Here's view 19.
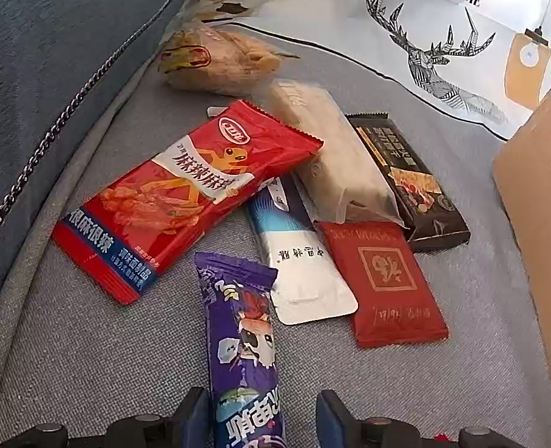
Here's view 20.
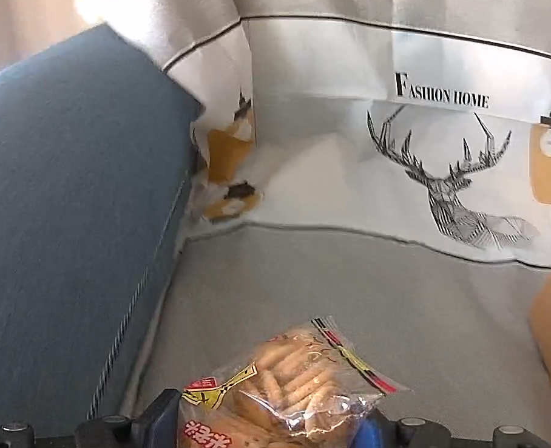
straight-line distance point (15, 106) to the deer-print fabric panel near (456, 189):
44.5 centimetres
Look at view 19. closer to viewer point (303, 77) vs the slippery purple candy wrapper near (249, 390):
the slippery purple candy wrapper near (249, 390)
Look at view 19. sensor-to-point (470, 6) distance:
50.8 centimetres
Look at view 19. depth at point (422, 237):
26.3 centimetres
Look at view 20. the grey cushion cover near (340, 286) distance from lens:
34.4 centimetres
